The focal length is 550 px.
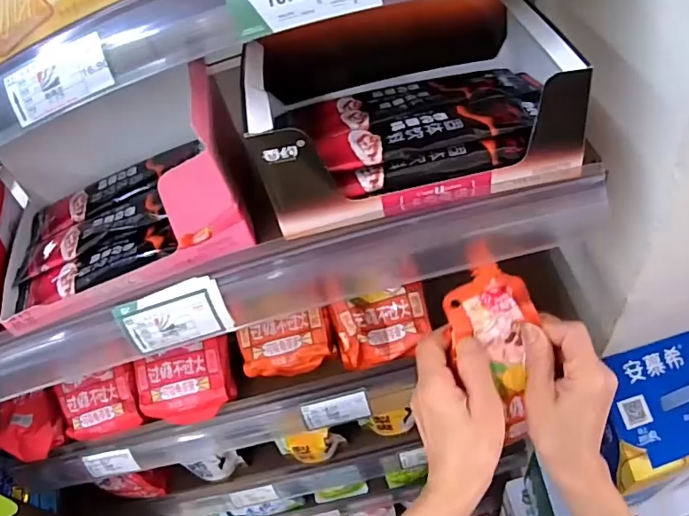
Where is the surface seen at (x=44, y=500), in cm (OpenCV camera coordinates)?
(-39.9, 30.0, 58.3)

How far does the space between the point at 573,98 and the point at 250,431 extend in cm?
42.5

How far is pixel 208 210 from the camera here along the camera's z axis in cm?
29.7

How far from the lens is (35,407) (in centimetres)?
48.3

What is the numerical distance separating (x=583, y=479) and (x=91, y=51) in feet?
1.312

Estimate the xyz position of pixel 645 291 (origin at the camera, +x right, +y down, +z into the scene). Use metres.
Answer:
(0.255, 0.022, 0.415)

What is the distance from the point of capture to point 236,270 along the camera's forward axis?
32.8 centimetres

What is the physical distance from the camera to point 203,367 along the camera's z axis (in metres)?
0.458

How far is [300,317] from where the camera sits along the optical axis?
0.471 m

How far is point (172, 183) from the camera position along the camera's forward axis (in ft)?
0.889

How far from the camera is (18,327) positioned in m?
0.322

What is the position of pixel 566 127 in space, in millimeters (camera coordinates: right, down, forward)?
(124, -78, 287)

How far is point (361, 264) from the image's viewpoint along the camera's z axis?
1.498 ft

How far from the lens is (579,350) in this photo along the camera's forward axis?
34.8 cm

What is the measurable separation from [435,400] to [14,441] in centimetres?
43.2
